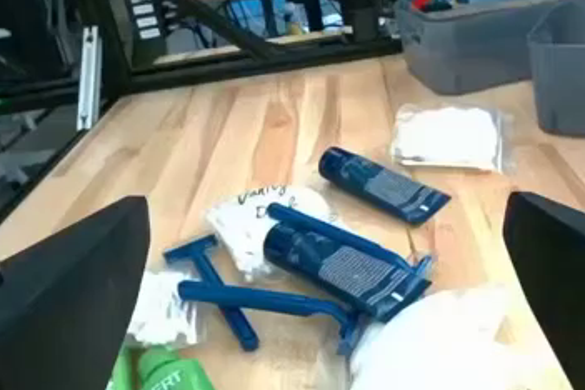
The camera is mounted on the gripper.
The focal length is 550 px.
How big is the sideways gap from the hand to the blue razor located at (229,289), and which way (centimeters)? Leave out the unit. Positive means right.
-4.6
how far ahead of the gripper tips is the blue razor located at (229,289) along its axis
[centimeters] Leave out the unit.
17.4
